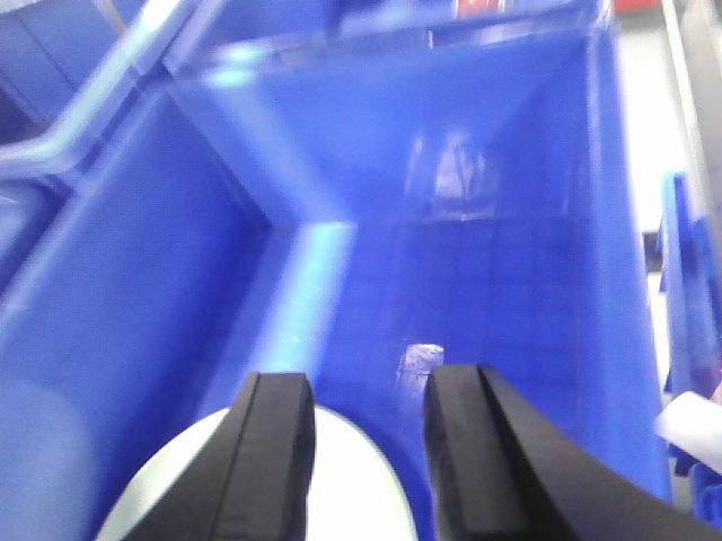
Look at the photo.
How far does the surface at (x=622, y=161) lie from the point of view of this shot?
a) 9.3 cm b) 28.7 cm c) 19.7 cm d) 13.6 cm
b)

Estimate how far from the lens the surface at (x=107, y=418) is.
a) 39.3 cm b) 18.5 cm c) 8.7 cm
a)

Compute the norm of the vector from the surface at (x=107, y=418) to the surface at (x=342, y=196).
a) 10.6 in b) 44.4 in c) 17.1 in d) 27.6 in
a)

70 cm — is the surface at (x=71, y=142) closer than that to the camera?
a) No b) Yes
b)

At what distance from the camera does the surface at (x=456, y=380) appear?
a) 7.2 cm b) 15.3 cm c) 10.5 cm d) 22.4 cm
c)

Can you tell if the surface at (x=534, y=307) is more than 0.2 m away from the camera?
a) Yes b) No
a)

